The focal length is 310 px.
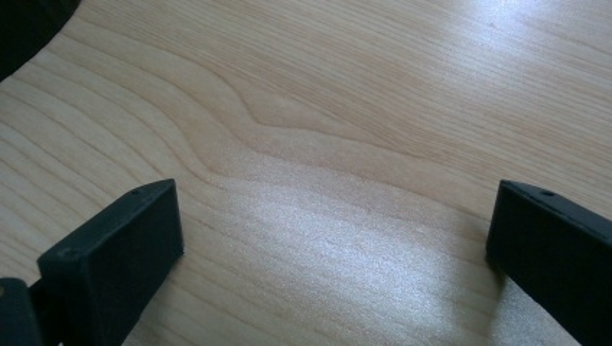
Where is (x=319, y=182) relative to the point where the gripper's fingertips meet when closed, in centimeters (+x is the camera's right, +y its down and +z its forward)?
(-0.4, -0.3, -0.4)

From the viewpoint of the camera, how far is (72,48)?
135 millimetres

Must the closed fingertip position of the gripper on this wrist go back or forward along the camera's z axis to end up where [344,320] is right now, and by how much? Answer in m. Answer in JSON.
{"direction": "back", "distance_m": 0.022}

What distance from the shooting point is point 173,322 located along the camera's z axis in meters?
0.090

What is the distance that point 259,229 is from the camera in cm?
10.1

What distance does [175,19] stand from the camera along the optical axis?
14.3 centimetres

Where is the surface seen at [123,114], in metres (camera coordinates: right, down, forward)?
(-0.070, -0.022, 0.120)

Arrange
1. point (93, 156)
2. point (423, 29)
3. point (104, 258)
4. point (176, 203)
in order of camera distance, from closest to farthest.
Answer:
1. point (104, 258)
2. point (176, 203)
3. point (93, 156)
4. point (423, 29)

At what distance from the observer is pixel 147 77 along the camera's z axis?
128 mm

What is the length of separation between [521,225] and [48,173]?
0.147 meters

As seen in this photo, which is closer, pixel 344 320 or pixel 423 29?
pixel 344 320

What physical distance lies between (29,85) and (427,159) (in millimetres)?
159

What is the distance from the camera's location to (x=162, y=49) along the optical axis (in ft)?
0.443

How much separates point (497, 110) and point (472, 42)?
0.036 m

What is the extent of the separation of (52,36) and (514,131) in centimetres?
19.7

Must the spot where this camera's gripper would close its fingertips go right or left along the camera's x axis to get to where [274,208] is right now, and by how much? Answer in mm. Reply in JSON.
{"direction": "left", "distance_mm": 19}

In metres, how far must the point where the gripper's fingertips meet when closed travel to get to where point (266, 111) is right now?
0.039

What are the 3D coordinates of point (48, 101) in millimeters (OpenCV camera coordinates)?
(-102, -28, 123)

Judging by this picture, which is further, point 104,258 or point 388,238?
point 388,238

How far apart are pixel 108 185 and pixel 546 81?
173 millimetres

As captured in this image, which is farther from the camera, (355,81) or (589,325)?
(355,81)

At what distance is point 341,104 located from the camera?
122mm

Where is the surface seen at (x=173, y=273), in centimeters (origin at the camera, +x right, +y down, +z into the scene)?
(-4.0, 3.1, 9.6)

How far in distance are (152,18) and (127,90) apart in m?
0.042

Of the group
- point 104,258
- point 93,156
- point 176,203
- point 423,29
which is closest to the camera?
point 104,258

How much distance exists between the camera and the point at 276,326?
90mm

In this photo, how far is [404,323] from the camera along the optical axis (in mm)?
90
